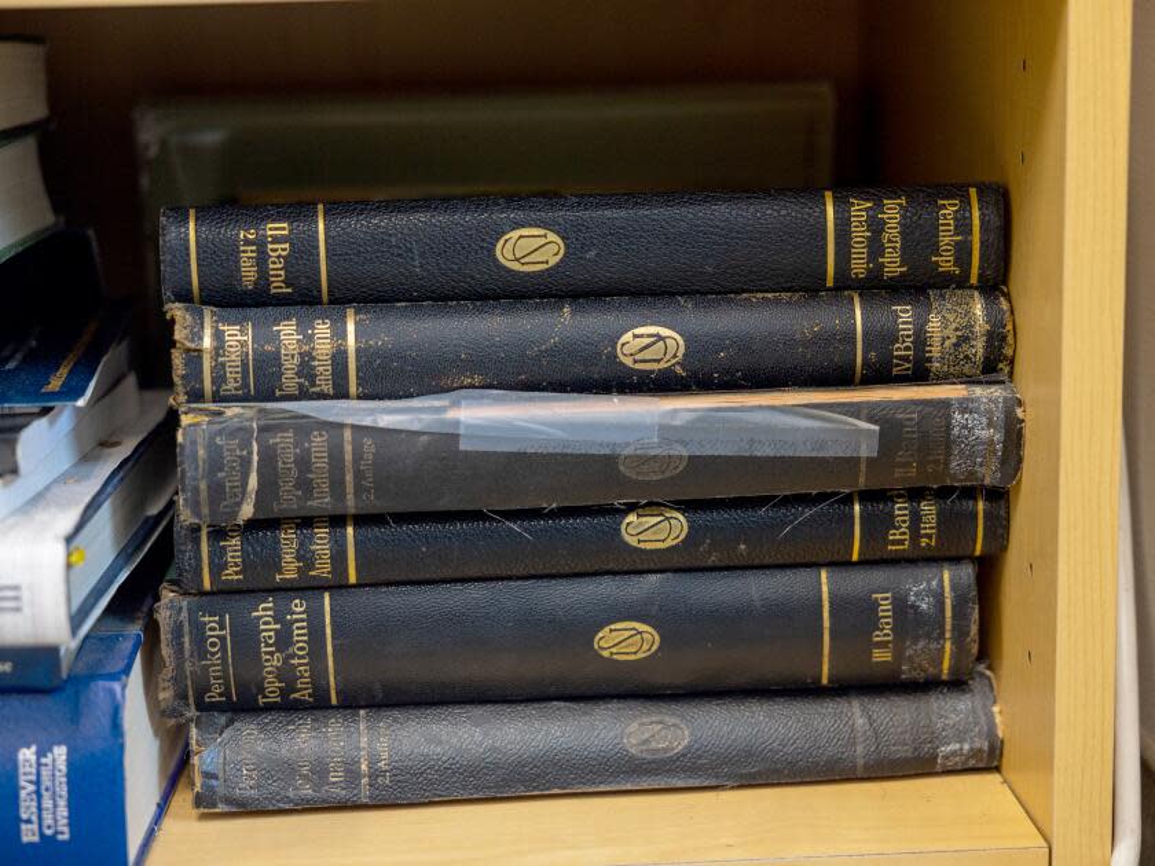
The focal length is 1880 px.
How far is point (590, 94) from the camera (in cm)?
75.4
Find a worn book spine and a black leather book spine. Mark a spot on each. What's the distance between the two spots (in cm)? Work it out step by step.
Worn book spine: pixel (587, 344), depth ≈ 61.3 cm
Black leather book spine: pixel (580, 246), depth ≈ 61.6 cm
Gap across the image ≈ 3.2 cm
Depth gap = 61.6 - 61.3 = 0.3 cm
Straight-line distance = √(gap across the image² + depth gap²) = √(3.2² + 0.3²) = 3.2 cm
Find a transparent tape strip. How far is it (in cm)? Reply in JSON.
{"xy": [608, 424], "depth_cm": 60.5}
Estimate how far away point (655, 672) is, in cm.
63.6
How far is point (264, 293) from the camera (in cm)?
61.4
